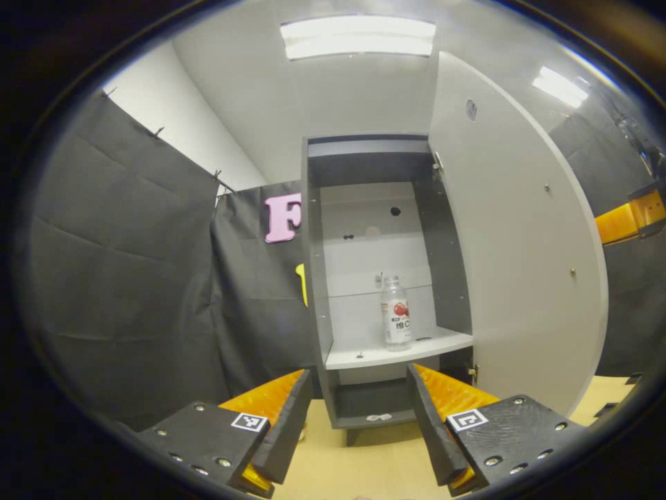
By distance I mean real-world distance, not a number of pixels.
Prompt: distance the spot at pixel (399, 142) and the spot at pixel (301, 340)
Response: About 106.7 cm.

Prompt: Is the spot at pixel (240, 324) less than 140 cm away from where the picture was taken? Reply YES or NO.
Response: YES.

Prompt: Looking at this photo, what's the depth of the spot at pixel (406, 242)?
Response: About 78.8 cm.

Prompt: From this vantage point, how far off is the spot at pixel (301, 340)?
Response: About 103.2 cm.

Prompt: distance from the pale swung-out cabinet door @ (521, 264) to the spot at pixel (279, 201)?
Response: About 137.2 cm.

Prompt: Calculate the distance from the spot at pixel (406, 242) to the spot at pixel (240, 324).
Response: About 96.1 cm.

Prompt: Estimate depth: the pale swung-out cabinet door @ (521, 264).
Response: About 26.6 cm.

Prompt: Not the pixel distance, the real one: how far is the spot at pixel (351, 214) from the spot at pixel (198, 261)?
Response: About 90.7 cm.

